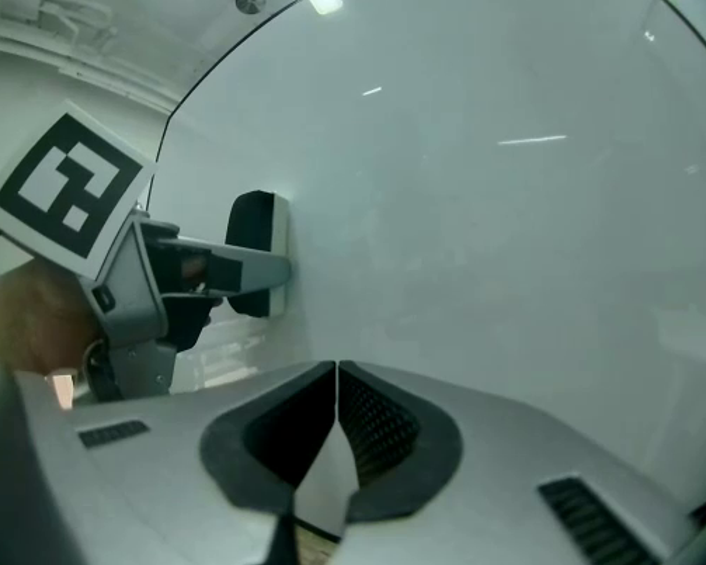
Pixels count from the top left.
Q1. What's the camera-distance offset of the eraser at (251, 229) beyond point (451, 333)?
A1. 4.2 cm

Q2. What depth would a depth sensor at the camera report for point (511, 142)?
A2. 10.5 cm

Q3. Distance of point (476, 231) from the lens?
A3. 12.0 cm

Q4. Quick one: point (376, 198) or point (268, 87), which is farther out from the camera?
A4. point (268, 87)

